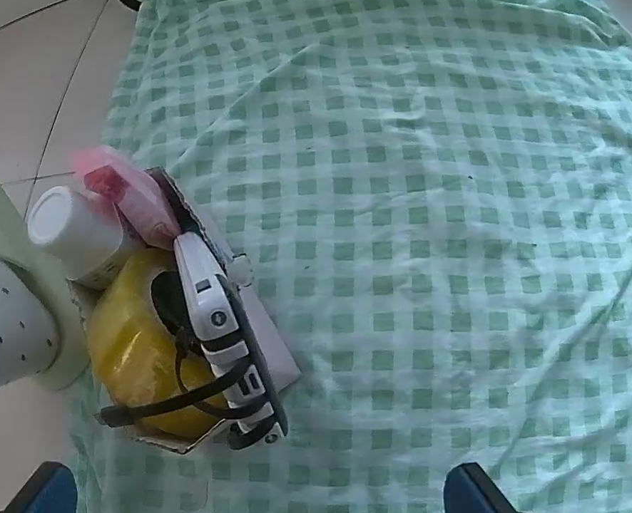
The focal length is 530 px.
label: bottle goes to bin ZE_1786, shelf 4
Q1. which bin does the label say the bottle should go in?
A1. the label says it goes in bin ZE_1786.

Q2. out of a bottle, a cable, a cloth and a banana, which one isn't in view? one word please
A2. banana

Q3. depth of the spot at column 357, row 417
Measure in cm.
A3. ~37.5 centimeters

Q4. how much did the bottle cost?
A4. can't tell from a photo

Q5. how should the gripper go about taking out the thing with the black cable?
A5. lift it slowly and make sure the cable doesn't snag on the things around it.

